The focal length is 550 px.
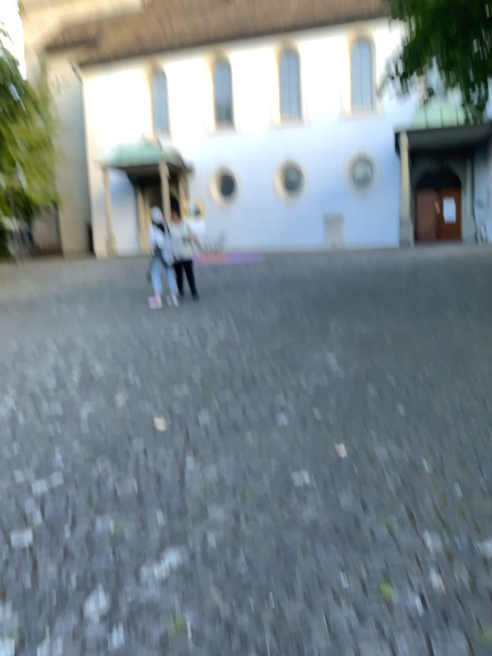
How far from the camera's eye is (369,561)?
6.98ft

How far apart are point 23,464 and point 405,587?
2413 mm

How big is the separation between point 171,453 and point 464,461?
5.49 ft

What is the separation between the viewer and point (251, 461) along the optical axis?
10.4ft

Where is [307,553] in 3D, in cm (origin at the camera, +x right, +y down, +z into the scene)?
(25, 94, 222)

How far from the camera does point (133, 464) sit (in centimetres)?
325

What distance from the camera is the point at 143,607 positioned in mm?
1973

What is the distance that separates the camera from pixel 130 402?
14.6 ft

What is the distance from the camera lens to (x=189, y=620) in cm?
189

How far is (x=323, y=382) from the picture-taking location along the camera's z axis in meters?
4.66

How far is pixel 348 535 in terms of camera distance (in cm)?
232

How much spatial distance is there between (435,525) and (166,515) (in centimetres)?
122

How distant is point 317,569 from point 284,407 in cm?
200

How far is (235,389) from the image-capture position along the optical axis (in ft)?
15.1

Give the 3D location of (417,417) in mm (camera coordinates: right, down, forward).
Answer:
(1150, 645, 3662)

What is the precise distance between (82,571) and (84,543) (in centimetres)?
21

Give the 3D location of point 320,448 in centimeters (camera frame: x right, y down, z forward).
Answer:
(45, 76, 329)
